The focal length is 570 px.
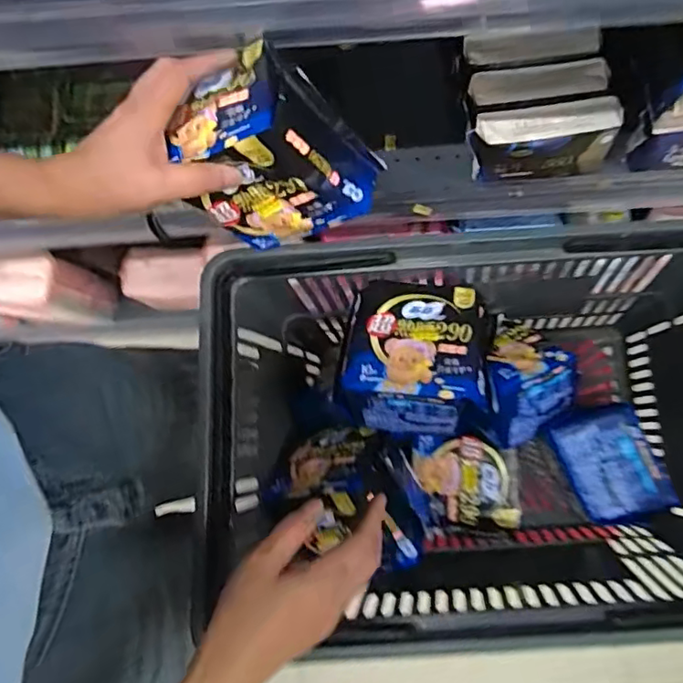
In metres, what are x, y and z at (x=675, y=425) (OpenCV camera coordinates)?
(0.348, 0.086, 0.544)

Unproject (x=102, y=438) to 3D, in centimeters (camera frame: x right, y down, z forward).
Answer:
(-18.0, 7.4, 48.3)

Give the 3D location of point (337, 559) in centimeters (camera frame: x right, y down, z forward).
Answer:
(0.1, 13.6, 36.9)

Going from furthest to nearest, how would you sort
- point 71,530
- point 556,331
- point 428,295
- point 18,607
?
1. point 556,331
2. point 428,295
3. point 71,530
4. point 18,607

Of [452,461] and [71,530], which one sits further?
[452,461]

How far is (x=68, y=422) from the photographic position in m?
0.471

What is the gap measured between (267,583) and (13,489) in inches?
6.23

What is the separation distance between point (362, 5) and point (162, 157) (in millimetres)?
168

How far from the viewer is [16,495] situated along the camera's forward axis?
374 mm

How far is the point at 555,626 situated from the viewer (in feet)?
1.351

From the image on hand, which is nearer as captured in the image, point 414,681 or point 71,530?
point 71,530

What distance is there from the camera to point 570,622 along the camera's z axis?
0.411m

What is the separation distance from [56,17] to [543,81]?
443mm

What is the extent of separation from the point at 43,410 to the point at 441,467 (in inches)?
13.87

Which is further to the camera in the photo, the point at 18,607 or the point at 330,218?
the point at 330,218

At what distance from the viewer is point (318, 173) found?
1.305 ft

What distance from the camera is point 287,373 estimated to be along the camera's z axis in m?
0.660

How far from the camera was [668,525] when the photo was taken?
53.8cm

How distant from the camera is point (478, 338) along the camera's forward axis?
1.588 ft

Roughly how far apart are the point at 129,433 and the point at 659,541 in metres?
0.507

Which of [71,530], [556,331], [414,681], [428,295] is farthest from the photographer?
[414,681]

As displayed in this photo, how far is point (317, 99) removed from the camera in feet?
1.259

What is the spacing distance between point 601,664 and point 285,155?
1001mm
